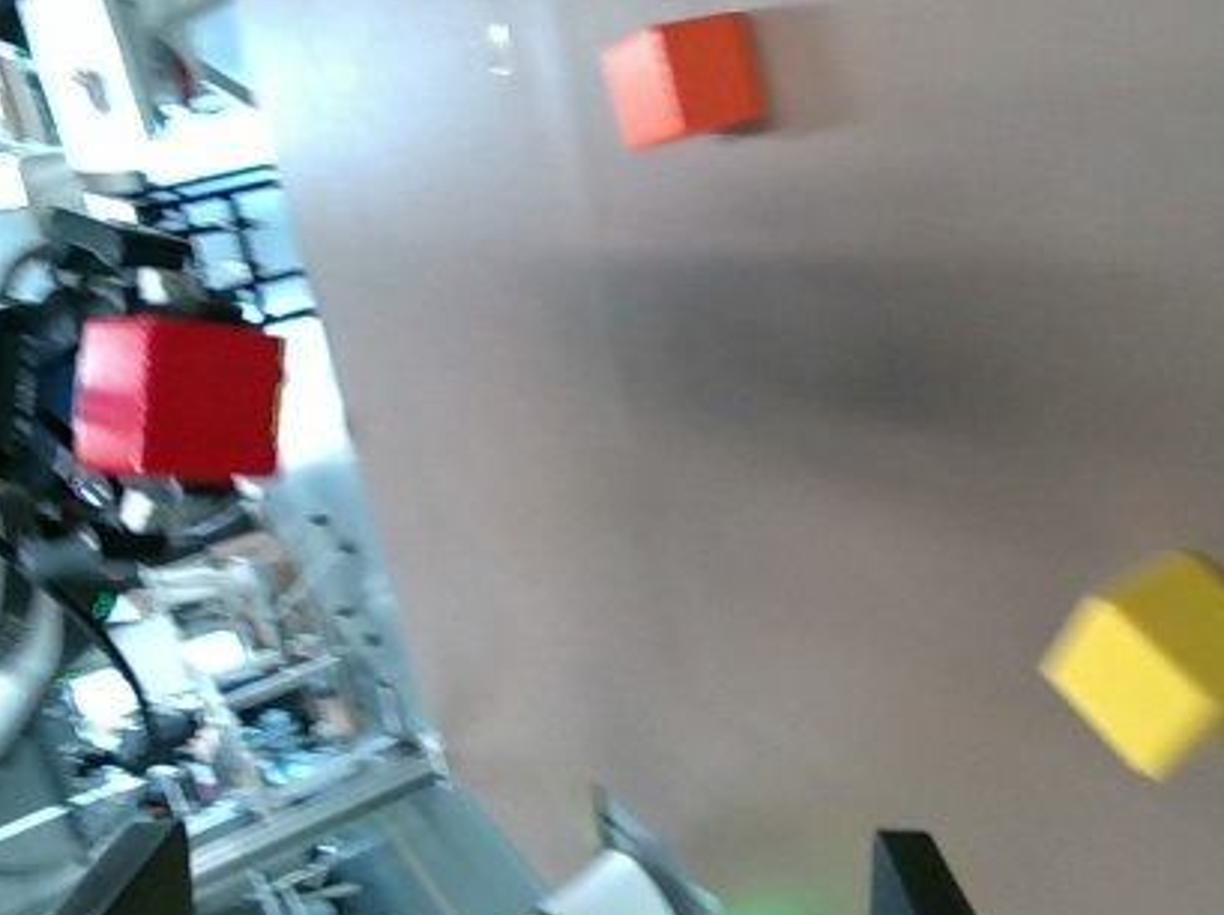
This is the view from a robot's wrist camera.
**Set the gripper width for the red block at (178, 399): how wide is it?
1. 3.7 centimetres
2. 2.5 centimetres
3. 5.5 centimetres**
3. 5.5 centimetres

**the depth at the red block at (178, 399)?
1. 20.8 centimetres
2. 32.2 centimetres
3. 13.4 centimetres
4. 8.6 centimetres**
2. 32.2 centimetres

